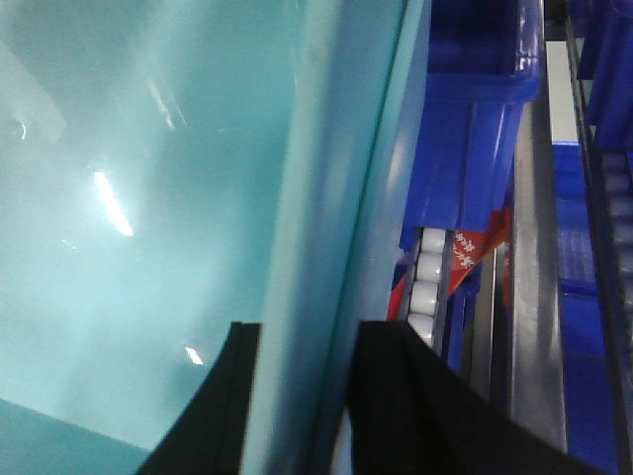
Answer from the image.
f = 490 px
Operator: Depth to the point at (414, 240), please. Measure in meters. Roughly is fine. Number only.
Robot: 0.49
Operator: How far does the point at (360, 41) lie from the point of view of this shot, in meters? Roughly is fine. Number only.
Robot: 0.08
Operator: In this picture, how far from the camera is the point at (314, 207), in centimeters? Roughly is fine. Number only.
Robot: 7
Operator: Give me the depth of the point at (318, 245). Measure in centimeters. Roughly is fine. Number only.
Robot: 8
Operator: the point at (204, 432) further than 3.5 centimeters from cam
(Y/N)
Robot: Y
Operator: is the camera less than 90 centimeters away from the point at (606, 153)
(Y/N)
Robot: Y
